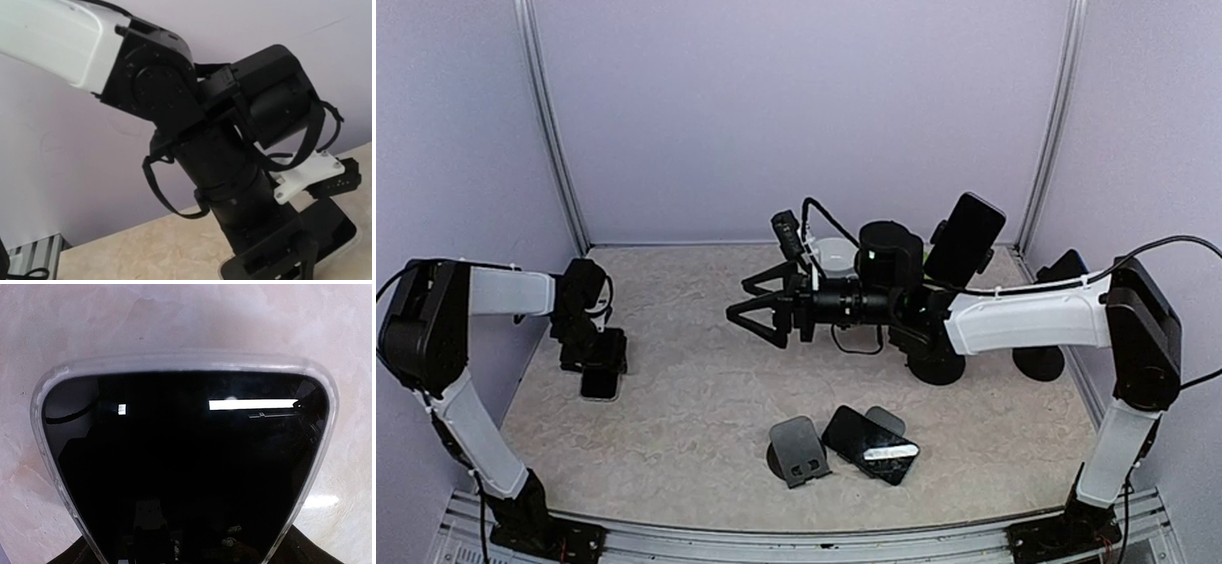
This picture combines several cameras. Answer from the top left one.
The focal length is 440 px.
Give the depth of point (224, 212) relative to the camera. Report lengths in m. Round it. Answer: ~0.39 meters
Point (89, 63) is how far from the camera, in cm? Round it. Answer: ~31 centimeters
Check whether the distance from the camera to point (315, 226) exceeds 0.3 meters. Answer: Yep
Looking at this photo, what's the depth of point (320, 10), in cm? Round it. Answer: ~60 centimeters
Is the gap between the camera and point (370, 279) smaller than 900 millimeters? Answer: Yep
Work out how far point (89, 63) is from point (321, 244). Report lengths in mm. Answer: ~307 millimeters
